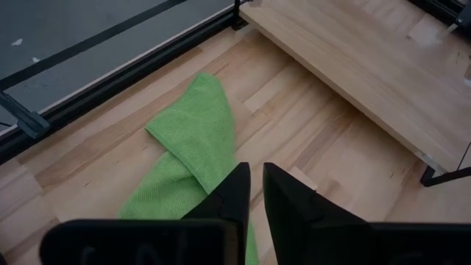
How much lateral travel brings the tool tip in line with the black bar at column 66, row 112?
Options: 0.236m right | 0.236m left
0.236m left
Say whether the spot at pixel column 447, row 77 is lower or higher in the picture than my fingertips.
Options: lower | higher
higher
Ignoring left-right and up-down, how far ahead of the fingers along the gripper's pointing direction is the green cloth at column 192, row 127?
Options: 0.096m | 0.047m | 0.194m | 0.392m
0.194m
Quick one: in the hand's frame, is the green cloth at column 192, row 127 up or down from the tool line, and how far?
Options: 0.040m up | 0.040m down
0.040m down
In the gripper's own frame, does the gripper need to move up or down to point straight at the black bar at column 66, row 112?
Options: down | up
down
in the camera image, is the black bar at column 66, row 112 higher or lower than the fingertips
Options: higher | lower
higher
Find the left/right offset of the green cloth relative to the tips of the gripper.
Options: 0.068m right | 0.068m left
0.068m left
